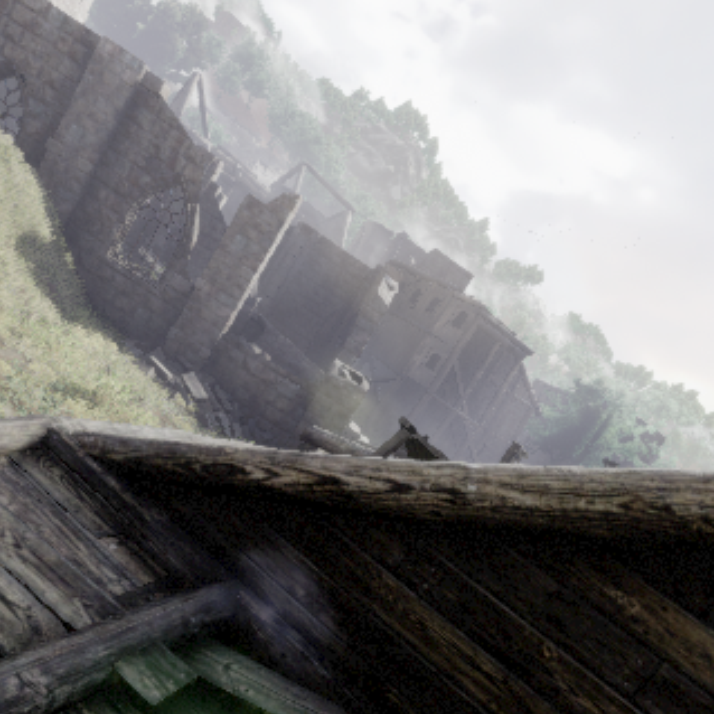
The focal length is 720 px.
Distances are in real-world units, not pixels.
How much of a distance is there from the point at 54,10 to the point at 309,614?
21408mm

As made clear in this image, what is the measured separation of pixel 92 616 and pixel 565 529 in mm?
2781

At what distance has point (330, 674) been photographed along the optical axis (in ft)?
14.6

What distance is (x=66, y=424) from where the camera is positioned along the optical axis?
583cm

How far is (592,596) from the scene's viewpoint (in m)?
3.92

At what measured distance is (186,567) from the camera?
4930mm

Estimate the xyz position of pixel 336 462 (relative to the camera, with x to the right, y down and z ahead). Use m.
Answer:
(-0.13, 0.70, 4.62)

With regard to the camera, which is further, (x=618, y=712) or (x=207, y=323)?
(x=207, y=323)

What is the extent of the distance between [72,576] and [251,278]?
58.6 ft

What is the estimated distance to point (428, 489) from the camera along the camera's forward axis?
13.9 feet

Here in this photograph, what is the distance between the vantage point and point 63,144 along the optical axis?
2118 cm

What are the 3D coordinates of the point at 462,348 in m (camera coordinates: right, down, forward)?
(6.19, -0.21, 43.86)

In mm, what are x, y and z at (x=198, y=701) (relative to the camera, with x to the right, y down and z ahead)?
(-943, 2042, 3911)

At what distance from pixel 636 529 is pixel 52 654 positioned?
312 cm

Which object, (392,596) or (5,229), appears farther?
(5,229)

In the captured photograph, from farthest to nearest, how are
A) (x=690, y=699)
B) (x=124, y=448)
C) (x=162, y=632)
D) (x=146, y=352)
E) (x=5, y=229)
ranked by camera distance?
(x=146, y=352)
(x=5, y=229)
(x=124, y=448)
(x=162, y=632)
(x=690, y=699)

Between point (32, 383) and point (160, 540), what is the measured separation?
10.4 metres

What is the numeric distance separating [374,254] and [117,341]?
53802 millimetres

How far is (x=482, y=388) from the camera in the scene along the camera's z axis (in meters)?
48.1

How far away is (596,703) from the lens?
150 inches

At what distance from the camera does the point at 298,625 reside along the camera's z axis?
467 centimetres

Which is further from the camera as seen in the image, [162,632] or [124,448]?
[124,448]

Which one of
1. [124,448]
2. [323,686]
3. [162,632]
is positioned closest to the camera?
[162,632]
